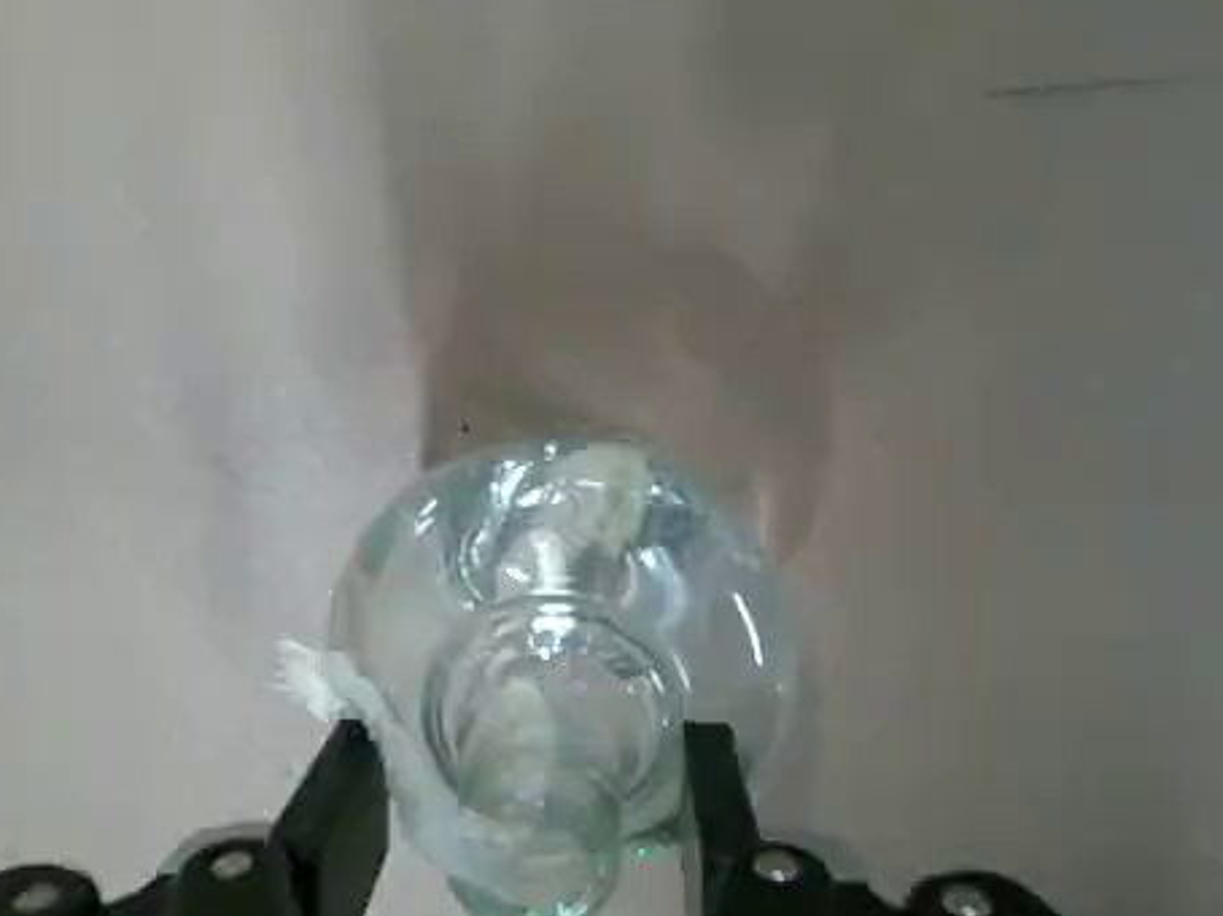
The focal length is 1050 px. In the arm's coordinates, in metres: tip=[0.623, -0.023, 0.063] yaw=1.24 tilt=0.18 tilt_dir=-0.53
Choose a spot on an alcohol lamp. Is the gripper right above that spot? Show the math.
Alcohol lamp: pixel (553, 677)
Where the gripper would land: (536, 771)
Offset right in the picture: about 0.002 m
Offset up in the picture: about 0.012 m
Picture right, in the arm's axes = (cos(yaw), sin(yaw)) = (cos(1.24), sin(1.24)) = (0.325, 0.946)
Picture up, in the arm's axes = (-sin(yaw), cos(yaw)) = (-0.946, 0.325)
Move = offset right * picture right + offset up * picture up = 0.002 * (0.325, 0.946) + 0.012 * (-0.946, 0.325) = (-0.011, 0.006) m
Goal = tip + move = (0.623, -0.023) + (-0.011, 0.006) = (0.612, -0.017) m
Distance to move = sqrt((-0.011)^2 + 0.006^2) = 0.013 m
Lined up (within 0.02 m)? 0.013 < 0.02, so yes
